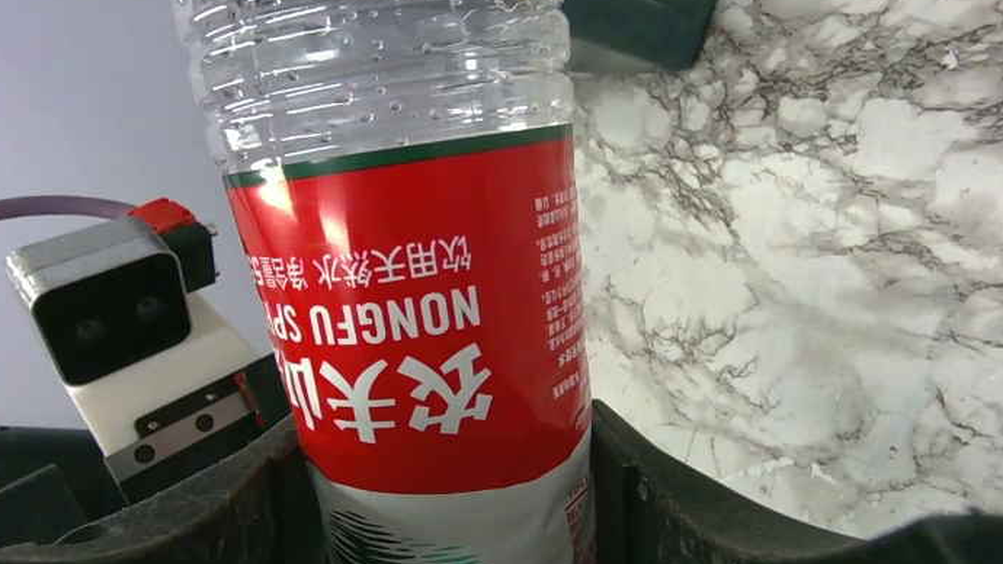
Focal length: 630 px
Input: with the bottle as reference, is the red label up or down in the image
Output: Down
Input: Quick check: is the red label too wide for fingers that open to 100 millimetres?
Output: Nope
